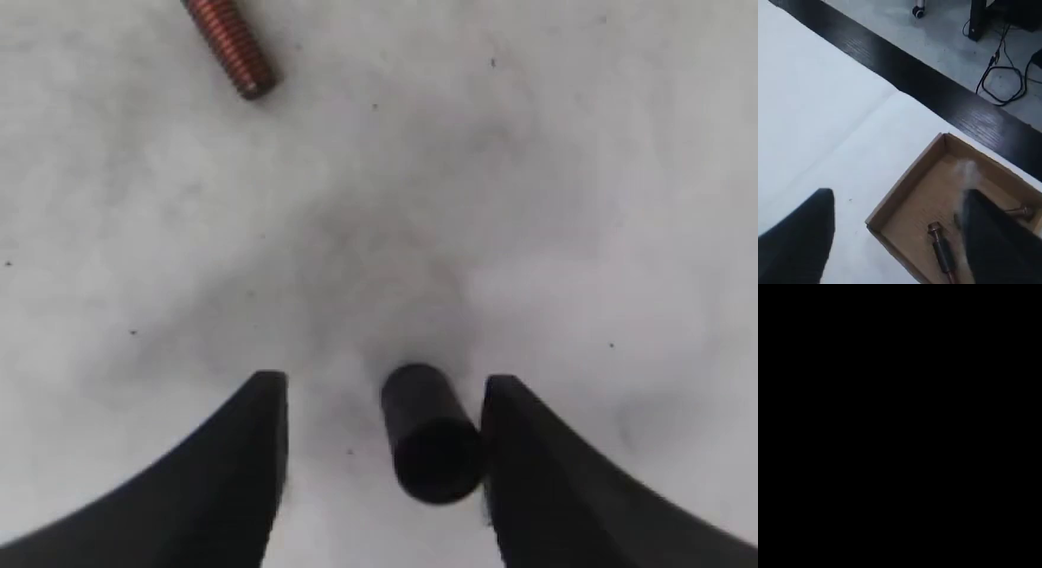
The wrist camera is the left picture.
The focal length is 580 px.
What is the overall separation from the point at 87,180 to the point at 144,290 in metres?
0.03

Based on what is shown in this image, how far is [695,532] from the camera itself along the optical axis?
0.07 meters

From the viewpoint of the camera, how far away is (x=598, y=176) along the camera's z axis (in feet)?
0.47

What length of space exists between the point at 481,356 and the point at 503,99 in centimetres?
6.2

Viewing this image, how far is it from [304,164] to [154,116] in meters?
0.03

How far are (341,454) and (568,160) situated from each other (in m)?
0.09

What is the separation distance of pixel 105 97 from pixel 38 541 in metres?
0.10

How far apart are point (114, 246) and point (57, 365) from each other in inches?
1.20

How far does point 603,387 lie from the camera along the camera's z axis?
0.15 meters

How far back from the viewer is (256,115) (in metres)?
0.13

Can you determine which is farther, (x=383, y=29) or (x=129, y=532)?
(x=383, y=29)

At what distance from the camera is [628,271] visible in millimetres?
145

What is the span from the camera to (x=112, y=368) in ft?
0.45

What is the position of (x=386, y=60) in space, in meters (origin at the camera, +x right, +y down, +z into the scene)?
(0.002, -0.046, 0.135)

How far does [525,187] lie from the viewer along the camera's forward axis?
0.462ft

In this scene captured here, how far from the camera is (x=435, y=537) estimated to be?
0.482 ft

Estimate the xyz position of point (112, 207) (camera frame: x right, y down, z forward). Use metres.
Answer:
(-0.060, -0.012, 0.133)

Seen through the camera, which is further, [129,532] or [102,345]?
[102,345]

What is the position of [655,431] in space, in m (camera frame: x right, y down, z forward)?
(0.070, 0.044, 0.149)

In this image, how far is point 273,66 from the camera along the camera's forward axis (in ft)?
0.44
